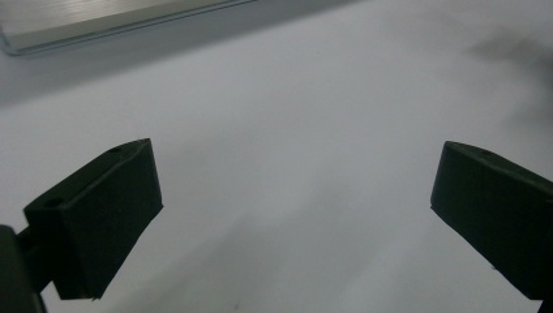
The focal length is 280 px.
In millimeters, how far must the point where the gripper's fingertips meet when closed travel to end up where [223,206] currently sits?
56

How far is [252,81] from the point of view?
0.21m

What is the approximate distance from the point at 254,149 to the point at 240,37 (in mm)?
120

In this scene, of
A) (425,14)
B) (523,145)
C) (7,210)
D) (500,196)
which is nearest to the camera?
(500,196)

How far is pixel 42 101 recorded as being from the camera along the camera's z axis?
168 millimetres

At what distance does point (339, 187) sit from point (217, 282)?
0.08 meters

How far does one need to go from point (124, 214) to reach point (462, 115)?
0.803 feet

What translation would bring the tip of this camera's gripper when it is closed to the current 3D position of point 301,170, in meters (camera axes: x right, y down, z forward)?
(0.005, 0.006, 0.056)

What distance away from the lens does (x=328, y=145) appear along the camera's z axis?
7.18 inches

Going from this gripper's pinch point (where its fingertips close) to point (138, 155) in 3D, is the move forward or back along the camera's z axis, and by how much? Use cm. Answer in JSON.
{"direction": "back", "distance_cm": 3.2}

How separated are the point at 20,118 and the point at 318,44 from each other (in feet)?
0.72

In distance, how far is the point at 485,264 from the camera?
150mm

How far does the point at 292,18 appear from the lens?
0.27 m

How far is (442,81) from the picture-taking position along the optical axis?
0.813 feet

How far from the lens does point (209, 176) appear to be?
15.5 centimetres

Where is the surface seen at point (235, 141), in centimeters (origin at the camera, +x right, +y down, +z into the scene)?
(-2.5, -0.9, 17.3)

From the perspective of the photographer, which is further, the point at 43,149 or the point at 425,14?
the point at 425,14

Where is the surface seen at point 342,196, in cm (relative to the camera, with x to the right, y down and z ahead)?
(3.7, 2.3, 16.1)

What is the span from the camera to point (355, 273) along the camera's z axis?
0.14m

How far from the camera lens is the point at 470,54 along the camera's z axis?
28.6 cm

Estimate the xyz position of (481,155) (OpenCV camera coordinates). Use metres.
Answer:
(0.057, 0.000, 0.078)

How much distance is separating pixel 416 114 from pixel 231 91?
0.14 meters

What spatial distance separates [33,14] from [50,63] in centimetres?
3.7

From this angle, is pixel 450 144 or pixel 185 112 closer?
pixel 450 144

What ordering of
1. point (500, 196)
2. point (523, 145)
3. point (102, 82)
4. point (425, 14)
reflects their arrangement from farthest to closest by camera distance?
point (425, 14)
point (523, 145)
point (102, 82)
point (500, 196)

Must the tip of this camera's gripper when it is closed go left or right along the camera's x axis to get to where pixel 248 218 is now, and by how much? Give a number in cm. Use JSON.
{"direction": "left", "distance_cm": 2.4}
